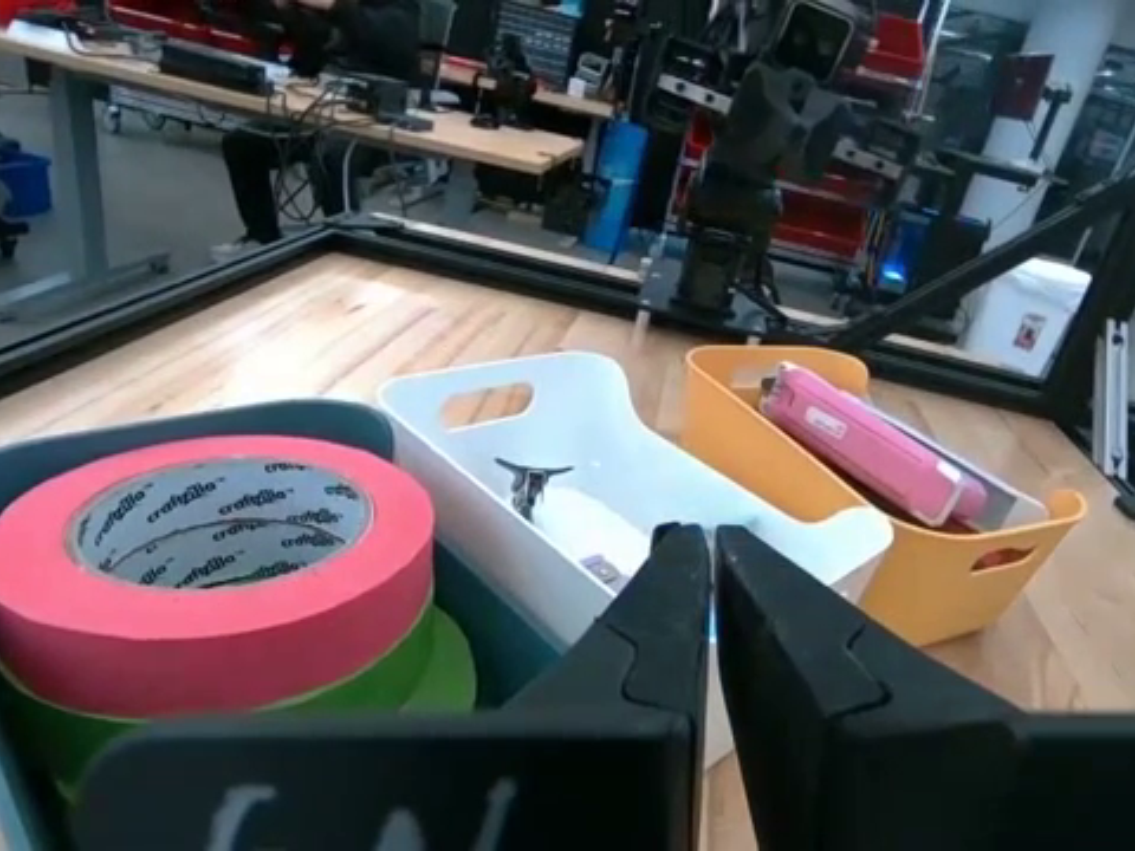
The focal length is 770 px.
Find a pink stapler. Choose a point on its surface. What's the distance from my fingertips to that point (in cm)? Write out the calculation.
Where the fingertips would meet: pixel (715, 566), depth ≈ 11.0 cm
Pink stapler: pixel (819, 414), depth ≈ 44.3 cm
Forward = object depth - fingertip depth = 44.3 - 11.0 = 33.3 cm
Right of the fingertips ≈ 9.1 cm
Down from the fingertips ≈ -2.9 cm
Distance = sqrt(forward^2 + right^2 + down^2) = sqrt(33.3^2 + 9.1^2 + (-2.9)^2) = 34.6 cm
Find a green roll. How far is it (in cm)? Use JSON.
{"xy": [62, 733], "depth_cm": 19.0}
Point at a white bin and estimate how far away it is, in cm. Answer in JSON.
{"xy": [1029, 299], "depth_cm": 342.9}
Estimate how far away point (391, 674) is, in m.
0.224
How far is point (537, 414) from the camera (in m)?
0.401
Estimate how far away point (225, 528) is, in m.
0.269
